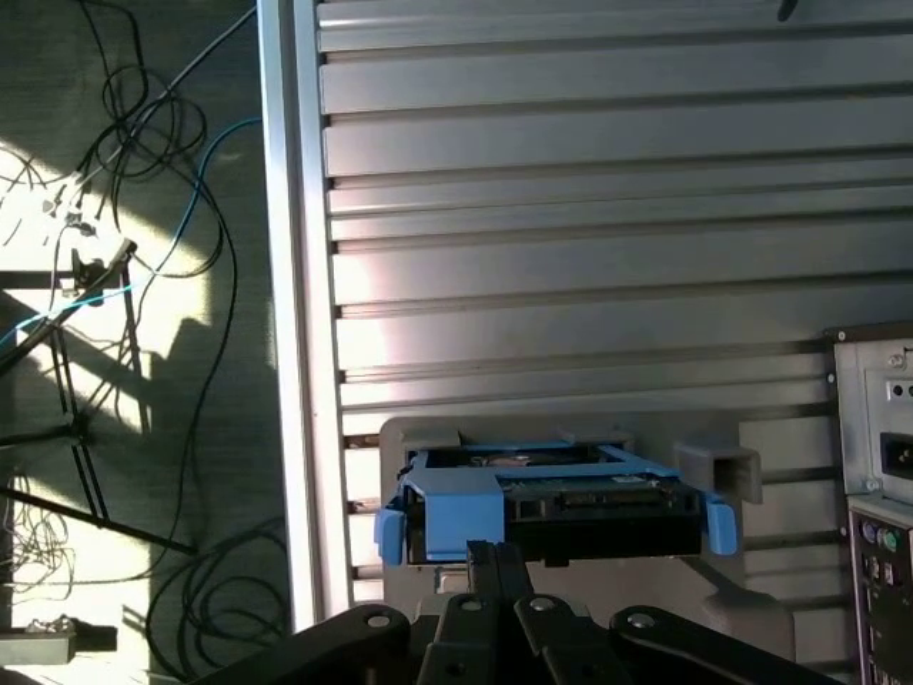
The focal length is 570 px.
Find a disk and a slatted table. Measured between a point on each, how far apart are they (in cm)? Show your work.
Disk: pixel (571, 501), depth ≈ 19.2 cm
Slatted table: pixel (571, 213), depth ≈ 35.1 cm
Gap in the image plane ≈ 14.1 cm
Depth gap = 35.1 − 19.2 = 15.9 cm
Straight-line distance = √(gap in the image plane² + depth gap²) = √(14.1² + 15.9²) = 21.3 cm
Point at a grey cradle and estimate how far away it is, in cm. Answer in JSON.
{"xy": [729, 470], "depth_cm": 32.0}
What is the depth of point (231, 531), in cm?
117.7
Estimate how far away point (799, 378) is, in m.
0.351
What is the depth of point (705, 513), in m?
0.190
